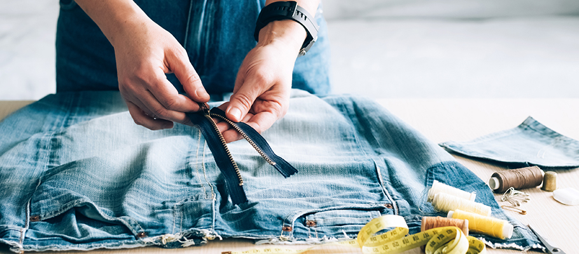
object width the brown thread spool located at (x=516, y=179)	23 millimetres.
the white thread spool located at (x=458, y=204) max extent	60 millimetres.
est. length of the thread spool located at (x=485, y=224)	65 millimetres.
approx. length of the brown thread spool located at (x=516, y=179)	62 millimetres.
